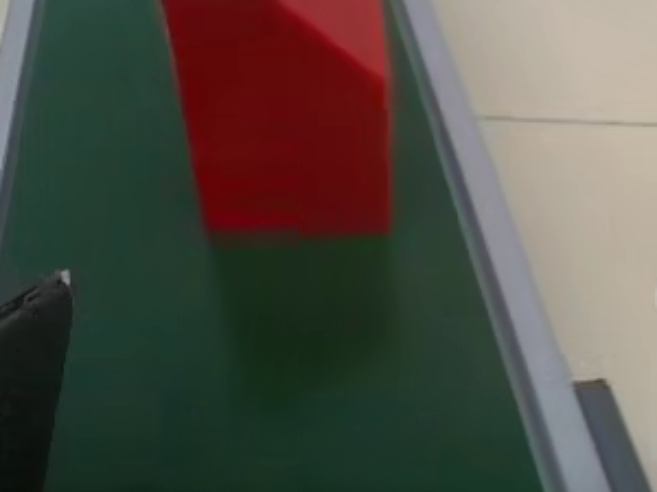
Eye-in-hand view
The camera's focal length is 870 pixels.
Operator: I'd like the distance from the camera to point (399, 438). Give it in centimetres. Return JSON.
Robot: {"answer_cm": 12.4}
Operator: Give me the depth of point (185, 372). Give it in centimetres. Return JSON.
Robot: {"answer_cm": 13.1}
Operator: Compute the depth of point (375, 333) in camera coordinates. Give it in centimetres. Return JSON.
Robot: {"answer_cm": 13.6}
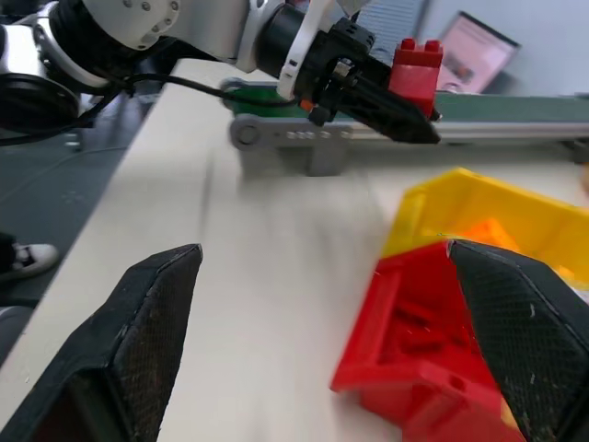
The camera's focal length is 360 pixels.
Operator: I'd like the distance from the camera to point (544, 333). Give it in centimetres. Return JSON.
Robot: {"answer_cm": 6.5}
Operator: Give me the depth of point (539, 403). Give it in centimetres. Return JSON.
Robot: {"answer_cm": 6.6}
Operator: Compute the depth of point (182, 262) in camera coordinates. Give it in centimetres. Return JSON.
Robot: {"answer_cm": 8.7}
